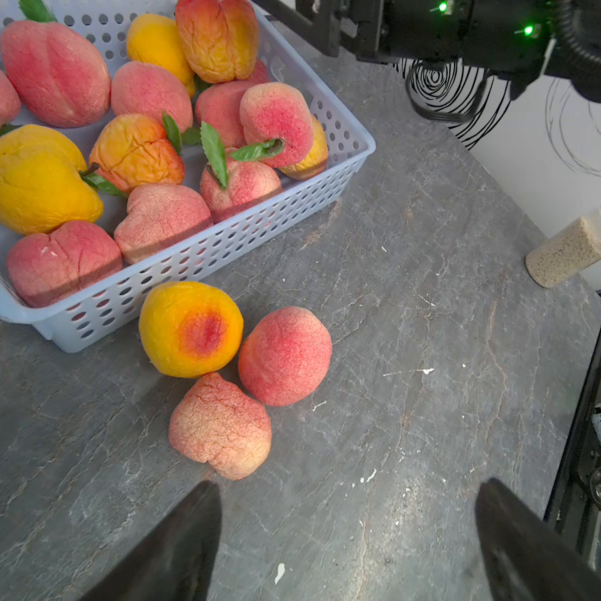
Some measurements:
Q1. How far the fingers are from the filled basket at (132, 297)?
1: 45 centimeters 2: 22 centimeters
A1. 2

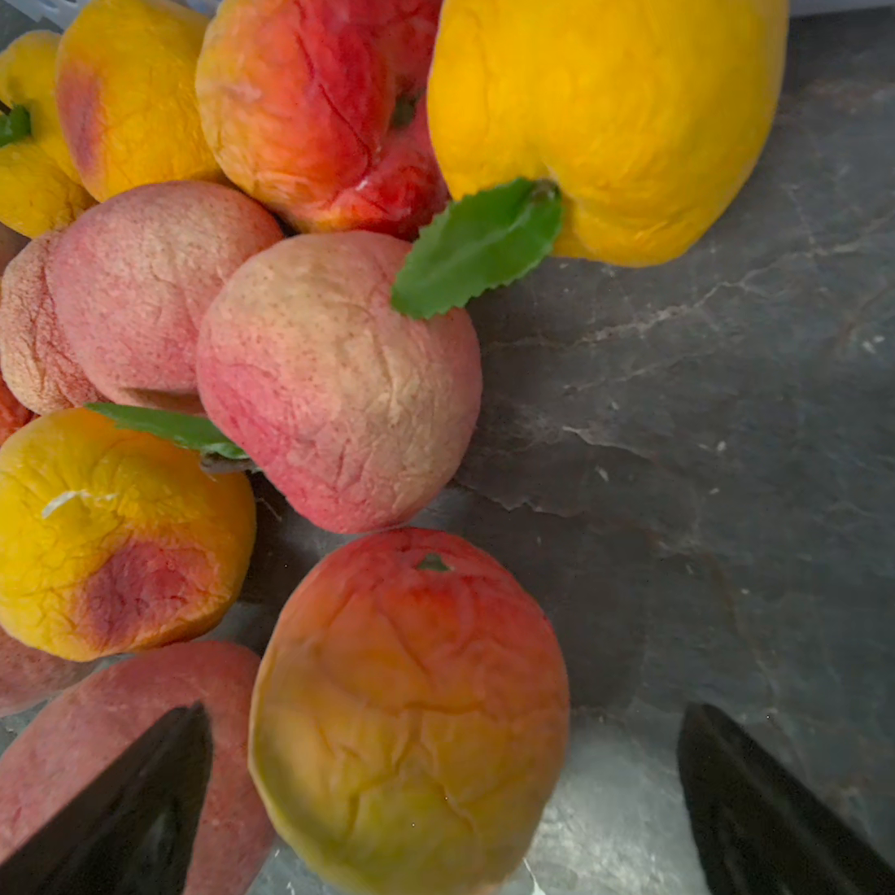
Q2. How far the fingers are from the orange-red peach at (405, 713)? (Unit: centimeters)
A2. 1 centimeter.

